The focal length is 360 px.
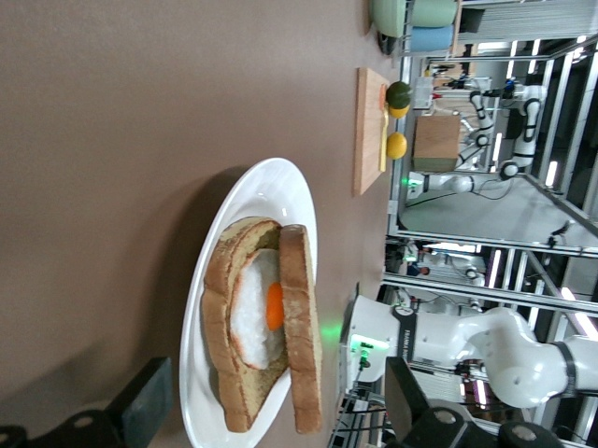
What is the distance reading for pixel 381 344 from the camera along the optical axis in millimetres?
783

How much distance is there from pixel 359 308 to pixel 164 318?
667mm

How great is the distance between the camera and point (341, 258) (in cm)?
69.0

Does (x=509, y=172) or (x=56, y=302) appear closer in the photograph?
(x=56, y=302)

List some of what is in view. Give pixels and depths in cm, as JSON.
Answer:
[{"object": "fried egg", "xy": [266, 309], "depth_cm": 25.9}]

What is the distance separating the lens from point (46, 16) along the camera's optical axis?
0.131 meters

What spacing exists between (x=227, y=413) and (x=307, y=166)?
284mm

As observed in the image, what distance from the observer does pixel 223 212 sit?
19.6 centimetres

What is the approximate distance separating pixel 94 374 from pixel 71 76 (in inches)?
5.19

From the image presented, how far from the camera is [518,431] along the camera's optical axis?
95 millimetres

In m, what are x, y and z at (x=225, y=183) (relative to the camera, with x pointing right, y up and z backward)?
(-0.055, 0.032, -0.262)

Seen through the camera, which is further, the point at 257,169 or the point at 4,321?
the point at 257,169

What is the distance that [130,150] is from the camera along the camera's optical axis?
17.4cm

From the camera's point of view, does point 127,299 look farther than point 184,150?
No

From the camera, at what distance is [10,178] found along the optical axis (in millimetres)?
125

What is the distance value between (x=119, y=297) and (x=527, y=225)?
256.9cm

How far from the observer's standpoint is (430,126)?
9.119 feet

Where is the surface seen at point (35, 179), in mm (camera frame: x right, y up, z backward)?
(-99, 18, -133)
